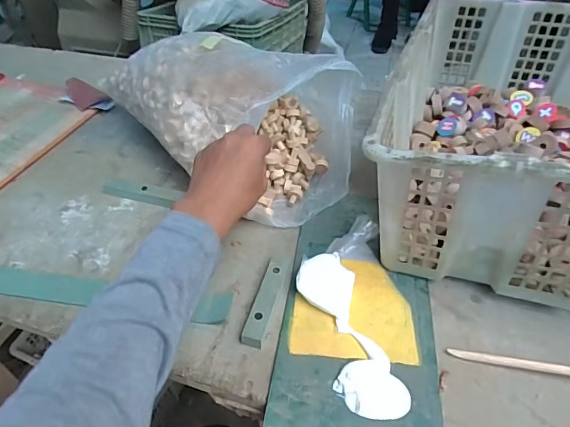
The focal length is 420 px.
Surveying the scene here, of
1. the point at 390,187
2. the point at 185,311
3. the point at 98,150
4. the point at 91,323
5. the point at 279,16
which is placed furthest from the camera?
the point at 279,16

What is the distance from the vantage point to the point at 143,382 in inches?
12.12

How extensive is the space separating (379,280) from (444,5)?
463 millimetres

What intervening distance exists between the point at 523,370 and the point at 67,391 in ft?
1.246

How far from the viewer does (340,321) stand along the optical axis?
419mm

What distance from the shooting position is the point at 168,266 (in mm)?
336

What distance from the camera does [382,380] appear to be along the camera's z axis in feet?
1.218

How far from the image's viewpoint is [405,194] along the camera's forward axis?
38.4 centimetres

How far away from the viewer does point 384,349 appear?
0.402m

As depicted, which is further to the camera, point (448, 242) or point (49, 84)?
point (49, 84)

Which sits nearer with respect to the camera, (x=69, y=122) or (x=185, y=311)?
(x=185, y=311)

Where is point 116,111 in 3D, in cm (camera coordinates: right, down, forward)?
(-29.5, -18.0, 71.2)

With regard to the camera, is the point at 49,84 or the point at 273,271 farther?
the point at 49,84

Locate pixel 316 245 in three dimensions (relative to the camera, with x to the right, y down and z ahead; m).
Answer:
(0.037, 0.038, 0.495)

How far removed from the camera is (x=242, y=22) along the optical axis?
1166 mm

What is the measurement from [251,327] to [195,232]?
114 mm

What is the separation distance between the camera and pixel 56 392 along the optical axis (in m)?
0.266

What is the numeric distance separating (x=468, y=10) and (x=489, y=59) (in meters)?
0.085

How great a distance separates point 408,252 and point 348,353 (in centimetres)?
12.2

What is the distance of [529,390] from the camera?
1.242 ft

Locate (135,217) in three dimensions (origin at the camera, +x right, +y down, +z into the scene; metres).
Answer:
(-0.196, 0.005, 0.532)

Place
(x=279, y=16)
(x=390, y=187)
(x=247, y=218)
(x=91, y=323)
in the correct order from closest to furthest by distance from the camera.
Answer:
1. (x=91, y=323)
2. (x=390, y=187)
3. (x=247, y=218)
4. (x=279, y=16)

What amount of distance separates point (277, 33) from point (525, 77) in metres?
0.821
